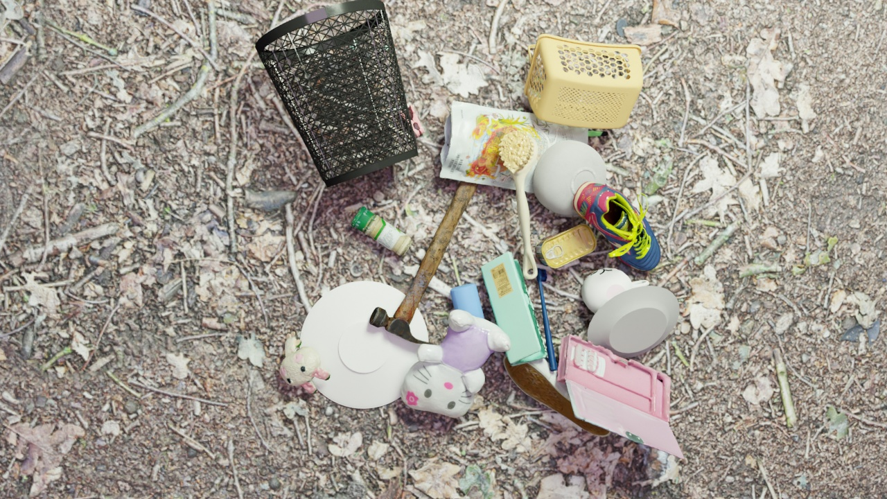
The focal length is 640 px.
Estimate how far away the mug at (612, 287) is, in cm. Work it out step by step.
Edge pixels: (589, 309), (646, 280)
Physical size across the line of sight ≈ 11.6 cm
Size in pixels = √((646 - 589)² + (309 - 280)²) = 64 px
Distance from the camera = focal length · physical size / size in pixels = 640 · 11.6 / 64 = 116.0 cm
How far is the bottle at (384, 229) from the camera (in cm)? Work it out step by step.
Edge pixels: (355, 214), (407, 249)
Physical size across the line of sight ≈ 11.1 cm
Size in pixels = √((407 - 355)² + (249 - 214)²) = 63 px
Distance from the camera = focal length · physical size / size in pixels = 640 · 11.1 / 63 = 112.8 cm
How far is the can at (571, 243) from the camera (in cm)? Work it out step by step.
Edge pixels: (543, 258), (594, 234)
Physical size across the line of sight ≈ 10.2 cm
Size in pixels = √((594 - 543)² + (258 - 234)²) = 56 px
Distance from the camera = focal length · physical size / size in pixels = 640 · 10.2 / 56 = 116.6 cm
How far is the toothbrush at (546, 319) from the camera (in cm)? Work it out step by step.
Edge pixels: (540, 268), (553, 371)
Physical size across the line of sight ≈ 18.4 cm
Size in pixels = √((553 - 540)² + (371 - 268)²) = 104 px
Distance from the camera = focal length · physical size / size in pixels = 640 · 18.4 / 104 = 113.2 cm
